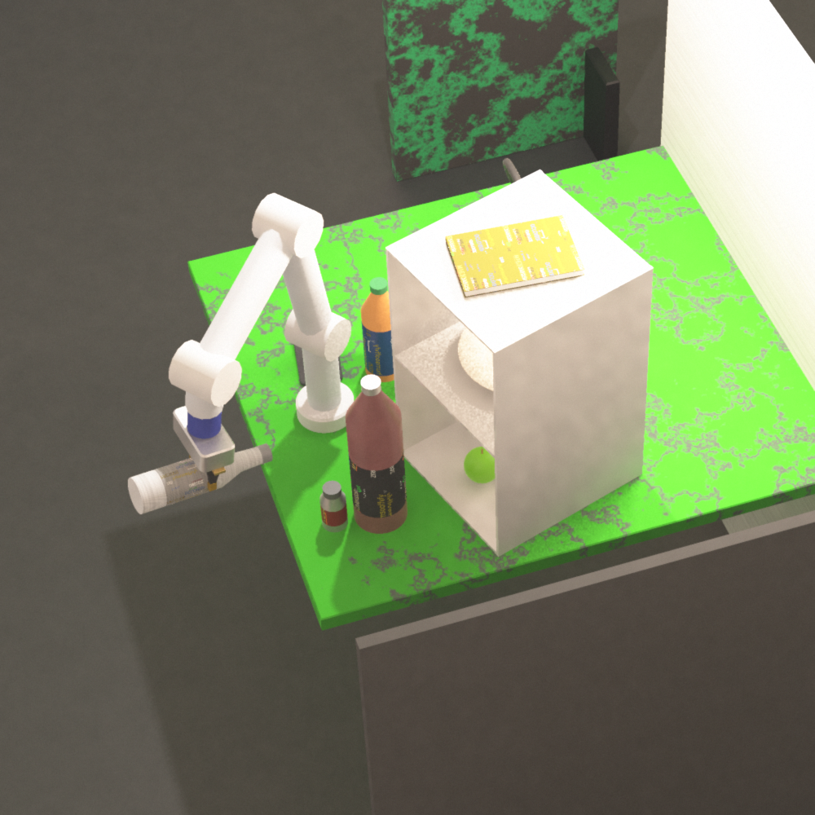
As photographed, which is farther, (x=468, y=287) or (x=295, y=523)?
(x=295, y=523)

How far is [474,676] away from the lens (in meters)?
3.29

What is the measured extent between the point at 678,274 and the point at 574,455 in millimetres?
612

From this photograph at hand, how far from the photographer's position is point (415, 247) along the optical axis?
136.71 inches

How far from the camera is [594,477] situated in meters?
3.68

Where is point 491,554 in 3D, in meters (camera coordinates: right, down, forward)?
(0.135, 0.236, 3.658)

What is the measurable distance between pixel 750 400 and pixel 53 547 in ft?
4.95

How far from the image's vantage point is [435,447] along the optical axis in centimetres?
381.4

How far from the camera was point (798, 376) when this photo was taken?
389.9 cm

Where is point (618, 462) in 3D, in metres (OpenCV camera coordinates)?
(0.343, 0.089, 3.697)

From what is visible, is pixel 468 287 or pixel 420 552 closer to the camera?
pixel 468 287

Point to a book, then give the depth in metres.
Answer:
(514,256), 3.431 metres

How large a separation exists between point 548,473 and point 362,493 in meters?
0.30

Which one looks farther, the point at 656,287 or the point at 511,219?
the point at 656,287

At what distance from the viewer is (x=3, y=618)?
4465mm

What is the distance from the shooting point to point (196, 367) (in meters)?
3.41

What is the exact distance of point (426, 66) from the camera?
16.669ft

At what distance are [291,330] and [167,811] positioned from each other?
0.99 meters
